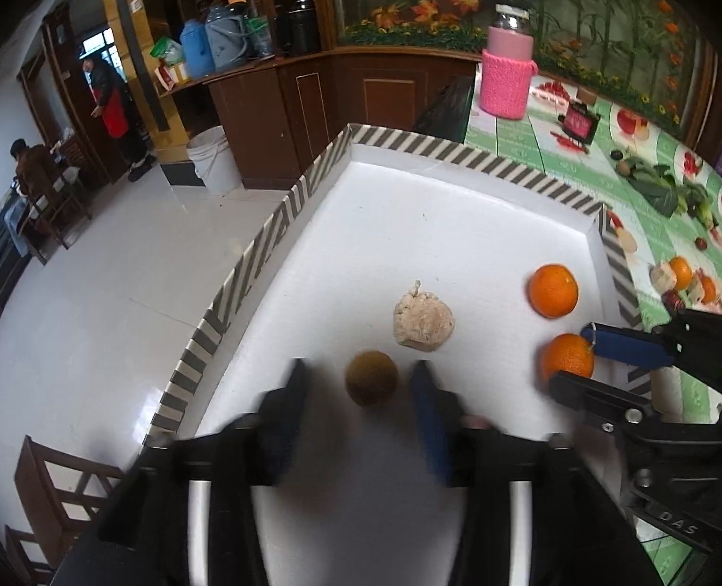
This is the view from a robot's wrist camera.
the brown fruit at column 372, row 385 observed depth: 4.3 in
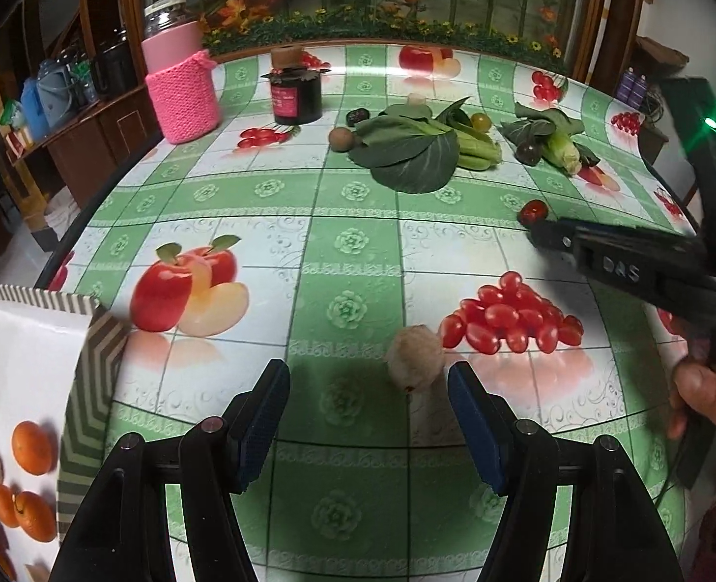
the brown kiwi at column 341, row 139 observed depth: 9.5 in
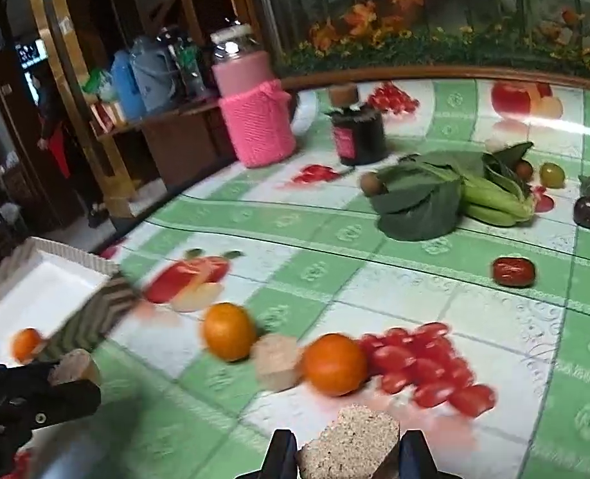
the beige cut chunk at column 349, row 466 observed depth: 3.7 in
